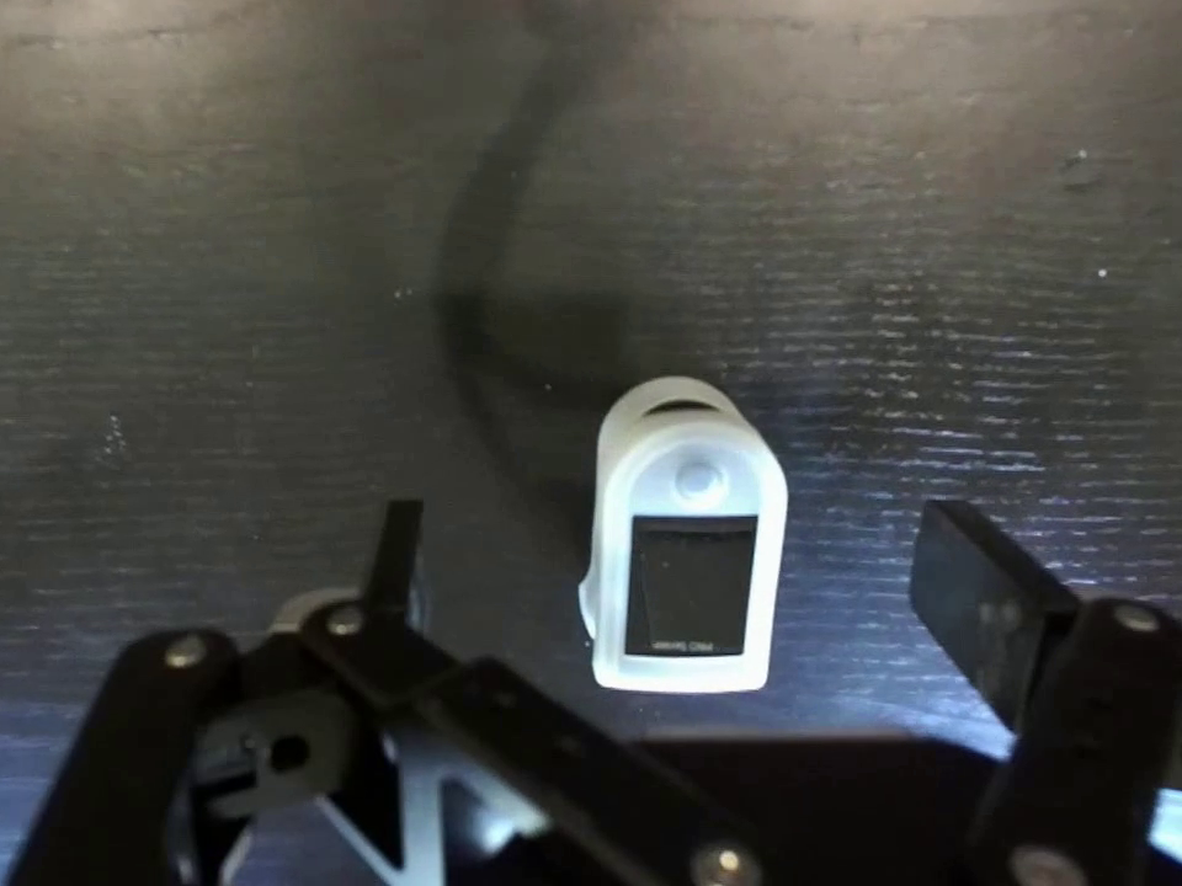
Question: How wide does the oximeter @ (691,481) measure?
Answer: Roughly 35 millimetres.

Question: Quick question, how long is the oximeter @ (691,481)?
Answer: Roughly 65 millimetres.

Question: What's the z-distance of the oximeter @ (691,481) from the camera?
Answer: Roughly 163 millimetres.

